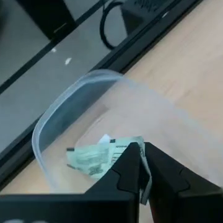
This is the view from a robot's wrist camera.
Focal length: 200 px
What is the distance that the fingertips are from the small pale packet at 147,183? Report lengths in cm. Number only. 2.3
